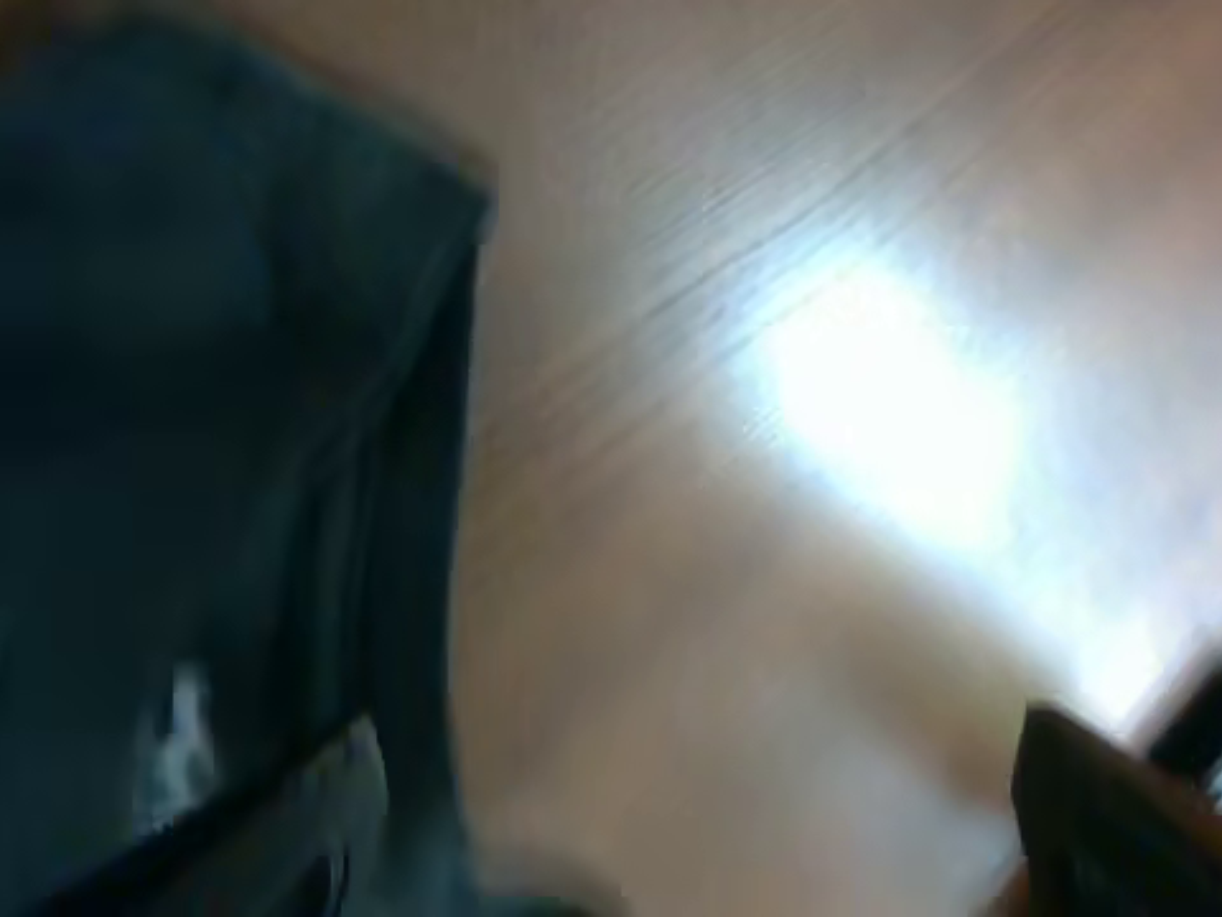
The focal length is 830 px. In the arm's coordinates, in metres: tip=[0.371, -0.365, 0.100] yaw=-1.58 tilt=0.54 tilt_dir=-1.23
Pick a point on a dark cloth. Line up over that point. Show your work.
Dark cloth: at (184, 250)
Going straight down, the gripper lands at: (466, 496)
Offset right in the image ≈ -0.047 m
Offset up in the image ≈ 0.054 m
Image right, in the arm's axes = (cos(yaw), sin(yaw)) = (cos(-1.58), sin(-1.58)) = (-0.009, -1.000)
Image up, in the arm's axes = (-sin(yaw), cos(yaw)) = (1.000, -0.009)
Move = offset right * image right + offset up * image up = -0.047 * (-0.009, -1.000) + 0.054 * (1.000, -0.009) = (0.054, 0.047) m
Goal = tip + move = (0.371, -0.365) + (0.054, 0.047) = (0.425, -0.318) m
Length of the move = sqrt(0.054^2 + 0.047^2) = 0.072 m
Lined up before the move (within 0.02 m)? 0.072 >= 0.02, so no
